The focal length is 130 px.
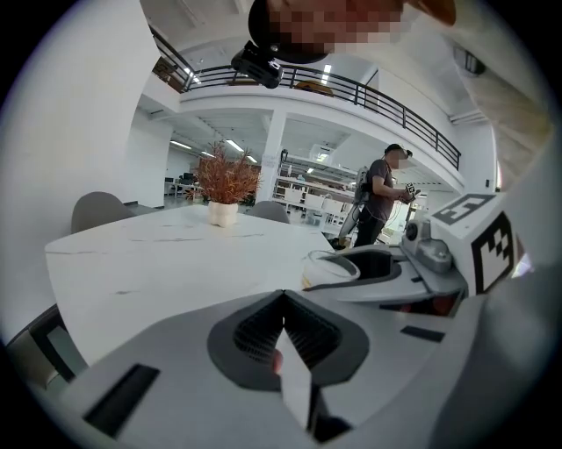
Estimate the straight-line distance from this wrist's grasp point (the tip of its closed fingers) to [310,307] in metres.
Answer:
0.04

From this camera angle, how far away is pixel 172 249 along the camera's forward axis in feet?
0.77

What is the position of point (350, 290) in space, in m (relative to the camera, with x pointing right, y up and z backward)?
(0.049, -0.048, -0.082)

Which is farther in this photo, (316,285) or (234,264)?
(234,264)

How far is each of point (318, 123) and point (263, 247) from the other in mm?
2743

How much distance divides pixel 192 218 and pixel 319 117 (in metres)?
2.60

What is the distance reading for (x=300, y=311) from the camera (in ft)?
0.26

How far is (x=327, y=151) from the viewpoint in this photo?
2.37 meters

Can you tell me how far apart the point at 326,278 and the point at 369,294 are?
36mm

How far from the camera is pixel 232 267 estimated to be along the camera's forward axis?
0.24 m

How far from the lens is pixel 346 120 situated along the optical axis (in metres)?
1.91

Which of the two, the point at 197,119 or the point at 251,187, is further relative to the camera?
the point at 197,119

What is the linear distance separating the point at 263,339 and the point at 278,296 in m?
0.03

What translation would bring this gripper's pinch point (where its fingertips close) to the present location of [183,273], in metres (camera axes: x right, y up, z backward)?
(-0.173, -0.032, -0.075)

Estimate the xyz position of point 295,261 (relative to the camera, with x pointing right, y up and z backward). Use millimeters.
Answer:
(34, -96, -317)

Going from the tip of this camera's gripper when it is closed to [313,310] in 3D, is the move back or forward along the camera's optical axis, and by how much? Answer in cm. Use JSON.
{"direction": "back", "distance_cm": 3.9}

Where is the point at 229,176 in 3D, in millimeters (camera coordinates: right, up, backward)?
(-156, 139, -368)

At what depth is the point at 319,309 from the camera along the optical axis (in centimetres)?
7.2

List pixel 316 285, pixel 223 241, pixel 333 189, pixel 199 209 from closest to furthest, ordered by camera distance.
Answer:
pixel 316 285 < pixel 223 241 < pixel 199 209 < pixel 333 189

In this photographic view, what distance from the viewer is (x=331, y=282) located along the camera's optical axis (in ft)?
0.32

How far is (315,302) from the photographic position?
0.08 m

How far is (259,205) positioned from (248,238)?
0.74 meters

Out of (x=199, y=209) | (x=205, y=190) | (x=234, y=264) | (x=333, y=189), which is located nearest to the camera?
(x=234, y=264)

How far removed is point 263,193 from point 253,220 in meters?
1.83

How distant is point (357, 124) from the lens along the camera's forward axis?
1.90 m

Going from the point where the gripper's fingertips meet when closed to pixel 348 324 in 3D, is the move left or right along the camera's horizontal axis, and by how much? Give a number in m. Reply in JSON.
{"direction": "right", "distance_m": 0.027}

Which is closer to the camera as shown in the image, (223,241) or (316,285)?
(316,285)
